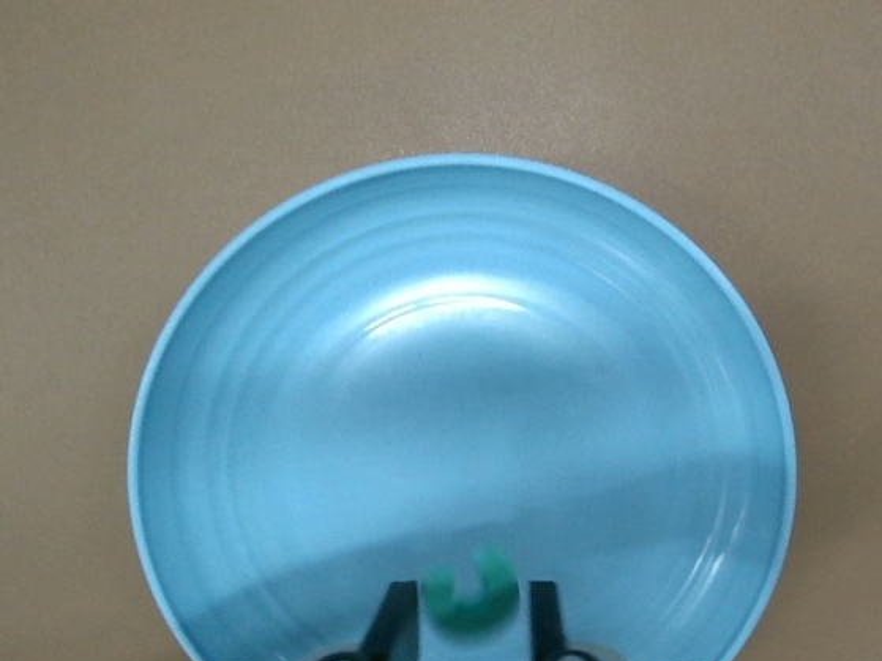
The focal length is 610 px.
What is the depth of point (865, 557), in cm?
21.4
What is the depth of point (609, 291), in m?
0.19
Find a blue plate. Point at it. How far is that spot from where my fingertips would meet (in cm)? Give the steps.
Where the fingertips would meet: pixel (471, 616), depth ~ 16.4 cm
Blue plate: pixel (453, 354), depth ~ 19.3 cm
Forward = object depth - fingertip depth = 19.3 - 16.4 = 2.9 cm
Right of the fingertips ~ -0.7 cm
Down from the fingertips ~ -7.2 cm
Straight-line distance = sqrt(forward**2 + right**2 + down**2) = sqrt(2.9**2 + (-0.7)**2 + (-7.2)**2) = 7.8 cm
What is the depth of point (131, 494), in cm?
17.4
